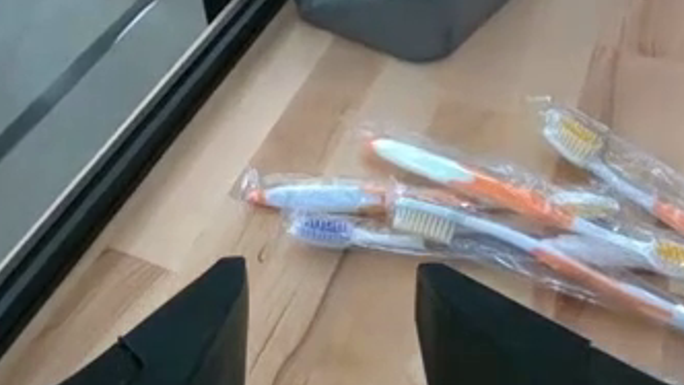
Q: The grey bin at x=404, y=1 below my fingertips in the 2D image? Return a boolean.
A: false
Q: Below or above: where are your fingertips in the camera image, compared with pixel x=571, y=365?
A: above
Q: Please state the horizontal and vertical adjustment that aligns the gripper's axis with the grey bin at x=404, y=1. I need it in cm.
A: right: 6.9 cm, then up: 1.4 cm
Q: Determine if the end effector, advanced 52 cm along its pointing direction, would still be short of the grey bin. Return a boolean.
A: false
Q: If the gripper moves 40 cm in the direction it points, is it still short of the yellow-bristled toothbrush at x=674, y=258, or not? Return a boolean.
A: false
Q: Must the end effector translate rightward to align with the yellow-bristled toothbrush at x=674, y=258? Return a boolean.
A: true
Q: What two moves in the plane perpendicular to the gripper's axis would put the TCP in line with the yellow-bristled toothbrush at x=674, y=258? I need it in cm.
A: right: 16.5 cm, then down: 8.0 cm
